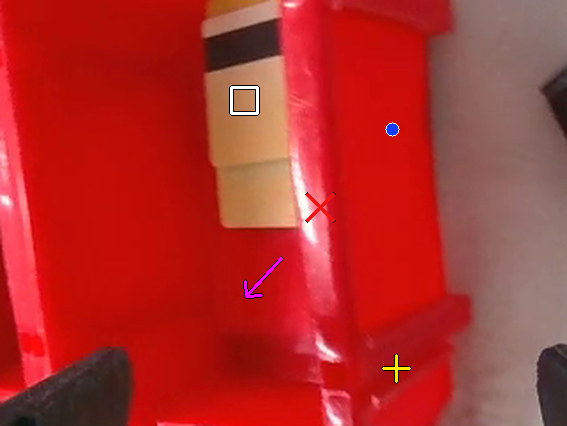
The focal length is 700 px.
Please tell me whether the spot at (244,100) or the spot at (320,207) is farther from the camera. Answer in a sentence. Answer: In terms of distance to the camera, between the spot at (244,100) and the spot at (320,207) the larger belongs to the spot at (244,100).
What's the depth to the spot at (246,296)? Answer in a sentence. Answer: The estimated depth of the spot at (246,296) from the camera is 11 inches.
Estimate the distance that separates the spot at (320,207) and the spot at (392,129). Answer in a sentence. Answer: distance from the spot at (320,207) to the spot at (392,129) is roughly 2 inches
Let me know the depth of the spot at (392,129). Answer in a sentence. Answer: The spot at (392,129) has a depth from the camera of 7 inches.
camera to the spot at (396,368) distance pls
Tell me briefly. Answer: The depth of the spot at (396,368) is 7 inches.
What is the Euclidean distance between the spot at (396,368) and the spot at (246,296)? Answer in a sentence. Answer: The actual distance between the spot at (396,368) and the spot at (246,296) is close to 4 inches.
